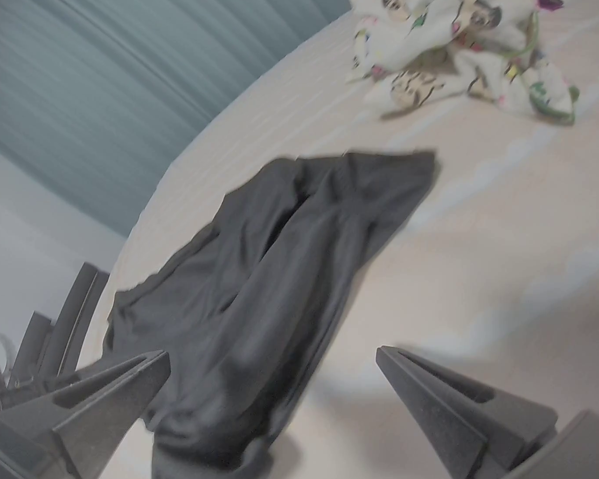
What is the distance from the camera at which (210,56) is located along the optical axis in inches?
42.58

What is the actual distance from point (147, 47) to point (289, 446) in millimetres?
1787

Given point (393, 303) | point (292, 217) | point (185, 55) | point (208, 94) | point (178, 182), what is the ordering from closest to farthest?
point (393, 303)
point (292, 217)
point (178, 182)
point (185, 55)
point (208, 94)

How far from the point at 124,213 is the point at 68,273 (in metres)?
0.842

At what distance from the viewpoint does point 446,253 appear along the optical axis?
0.115m

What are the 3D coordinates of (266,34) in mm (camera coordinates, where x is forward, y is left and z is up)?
(1055, 150, 1215)

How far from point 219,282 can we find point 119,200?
2244 millimetres

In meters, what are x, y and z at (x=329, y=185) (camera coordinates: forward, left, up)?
(0.167, -0.023, 0.039)

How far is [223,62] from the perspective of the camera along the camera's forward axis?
3.692ft

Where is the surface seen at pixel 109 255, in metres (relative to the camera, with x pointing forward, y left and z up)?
(1.805, 1.914, -0.157)

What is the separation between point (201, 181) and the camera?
483 millimetres

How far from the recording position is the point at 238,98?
97.5 centimetres

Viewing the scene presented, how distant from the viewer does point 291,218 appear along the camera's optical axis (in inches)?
6.91

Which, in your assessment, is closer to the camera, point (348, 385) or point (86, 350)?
point (348, 385)

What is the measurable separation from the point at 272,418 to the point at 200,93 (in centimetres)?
166.6

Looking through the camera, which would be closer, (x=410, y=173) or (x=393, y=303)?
(x=393, y=303)

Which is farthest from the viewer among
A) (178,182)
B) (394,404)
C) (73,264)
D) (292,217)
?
(73,264)

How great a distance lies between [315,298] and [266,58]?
1.552 meters

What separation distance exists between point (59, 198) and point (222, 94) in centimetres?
195.7

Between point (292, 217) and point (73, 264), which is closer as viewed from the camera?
point (292, 217)

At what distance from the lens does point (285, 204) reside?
18.1 centimetres

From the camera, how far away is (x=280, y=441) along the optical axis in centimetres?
10.3

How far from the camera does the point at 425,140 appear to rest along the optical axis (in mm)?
162
